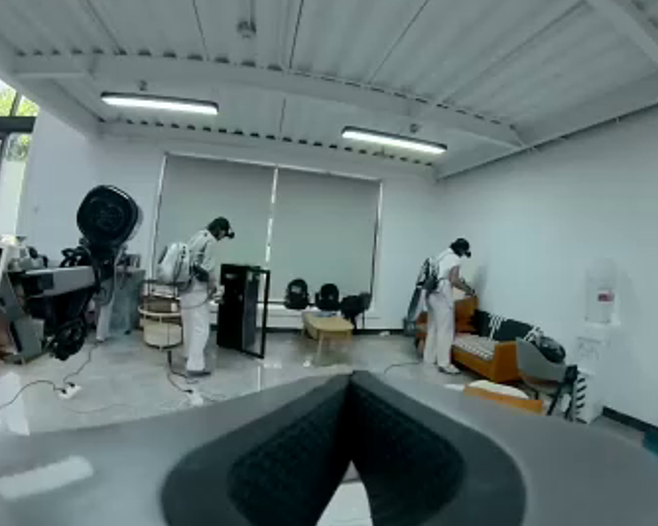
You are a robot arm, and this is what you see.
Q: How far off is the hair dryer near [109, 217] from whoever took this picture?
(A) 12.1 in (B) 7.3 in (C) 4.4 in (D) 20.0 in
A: A
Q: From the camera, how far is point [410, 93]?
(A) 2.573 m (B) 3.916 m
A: A
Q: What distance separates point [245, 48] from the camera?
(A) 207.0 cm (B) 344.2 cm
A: A
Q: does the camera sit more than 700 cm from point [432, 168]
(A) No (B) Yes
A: A
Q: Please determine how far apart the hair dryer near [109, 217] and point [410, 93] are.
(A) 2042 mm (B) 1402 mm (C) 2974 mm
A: C
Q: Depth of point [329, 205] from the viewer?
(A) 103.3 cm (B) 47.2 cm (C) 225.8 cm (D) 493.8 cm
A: D
